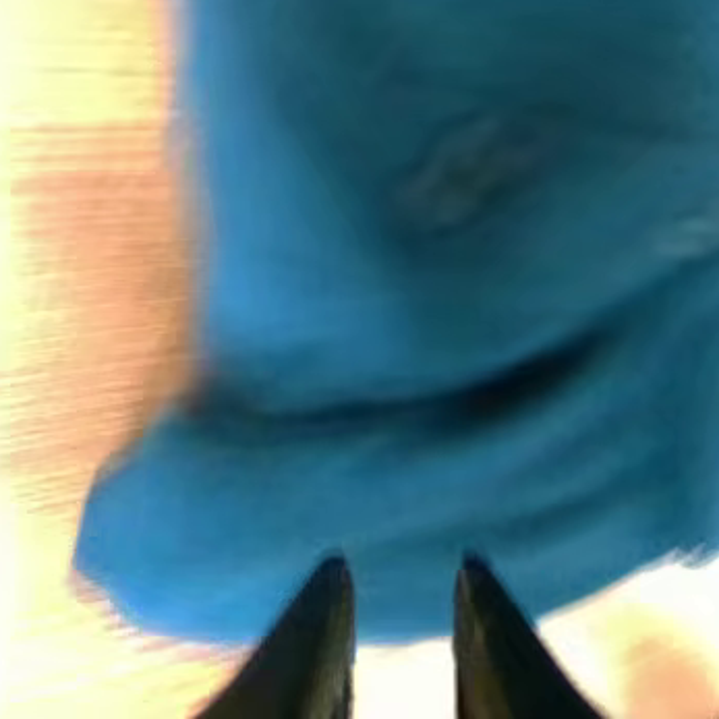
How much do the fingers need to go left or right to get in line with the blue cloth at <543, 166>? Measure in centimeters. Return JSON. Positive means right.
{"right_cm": 3.8}
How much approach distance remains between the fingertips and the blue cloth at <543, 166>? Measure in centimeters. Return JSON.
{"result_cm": 12.3}
